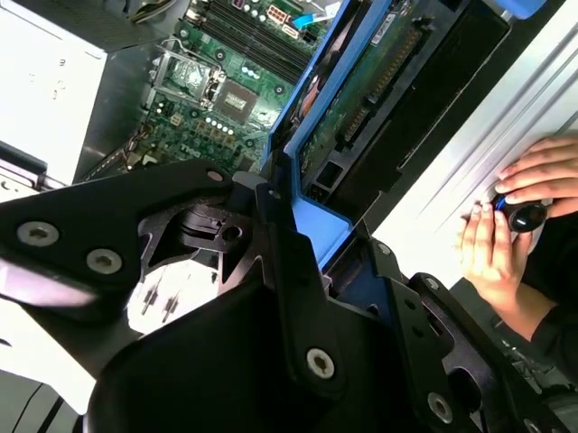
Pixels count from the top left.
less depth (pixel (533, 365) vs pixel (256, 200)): pixel (256, 200)
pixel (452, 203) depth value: 51 cm
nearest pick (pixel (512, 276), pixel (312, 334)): pixel (312, 334)
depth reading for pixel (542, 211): 45 cm
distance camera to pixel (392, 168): 13 cm
